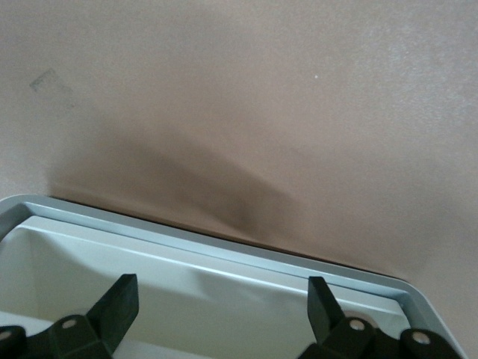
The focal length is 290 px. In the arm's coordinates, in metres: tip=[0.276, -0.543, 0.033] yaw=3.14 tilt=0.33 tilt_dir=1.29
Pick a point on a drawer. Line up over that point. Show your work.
Drawer: at (223, 250)
Where the gripper would land: (226, 275)
Gap right in the picture ~ -0.003 m
Gap up in the picture ~ 0.010 m
Picture right, in the arm's axes = (cos(yaw), sin(yaw)) = (cos(3.14), sin(3.14)) = (-1.000, 0.002)
Picture up, in the arm's axes = (-sin(yaw), cos(yaw)) = (-0.002, -1.000)
Move = gap right * picture right + gap up * picture up = -0.003 * (-1.000, 0.002) + 0.010 * (-0.002, -1.000) = (0.003, -0.010) m
Goal = tip + move = (0.276, -0.543) + (0.003, -0.010) = (0.279, -0.553) m
Distance to move = sqrt(0.003**2 + (-0.010)**2) = 0.010 m
Lined up before the move (within 0.02 m)? 0.010 < 0.02, so yes
